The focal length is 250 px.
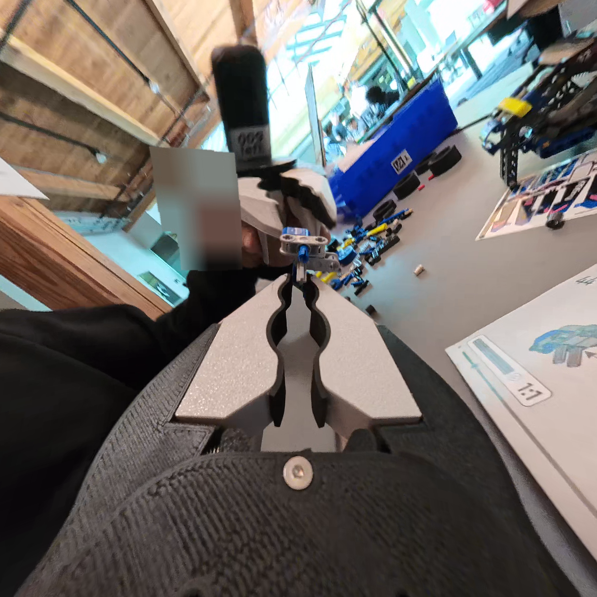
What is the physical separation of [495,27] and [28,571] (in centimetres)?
258.7

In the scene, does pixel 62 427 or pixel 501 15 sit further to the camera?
pixel 501 15

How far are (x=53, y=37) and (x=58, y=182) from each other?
1609mm

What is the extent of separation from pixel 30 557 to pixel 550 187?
0.474 m

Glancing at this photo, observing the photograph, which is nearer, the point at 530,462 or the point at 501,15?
the point at 530,462

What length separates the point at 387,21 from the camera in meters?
3.883

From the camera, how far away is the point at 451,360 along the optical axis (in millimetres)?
149

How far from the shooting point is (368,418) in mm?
63

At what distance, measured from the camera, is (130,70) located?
10.330 feet

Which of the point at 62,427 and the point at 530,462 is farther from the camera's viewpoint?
the point at 62,427

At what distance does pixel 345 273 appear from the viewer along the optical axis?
0.384 meters

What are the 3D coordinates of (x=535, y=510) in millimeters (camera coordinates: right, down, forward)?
(83, 74, 87)

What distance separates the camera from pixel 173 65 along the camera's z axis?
3.594 metres

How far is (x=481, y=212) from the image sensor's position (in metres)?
0.243

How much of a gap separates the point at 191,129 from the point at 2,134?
255.4 centimetres

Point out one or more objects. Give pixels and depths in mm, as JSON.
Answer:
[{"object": "grey cross beam", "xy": [303, 243], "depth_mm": 121}, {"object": "partly built model", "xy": [549, 113], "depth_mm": 198}]

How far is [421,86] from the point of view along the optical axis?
2673mm

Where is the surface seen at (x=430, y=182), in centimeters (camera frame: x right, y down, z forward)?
(21.7, -19.1, 41.0)
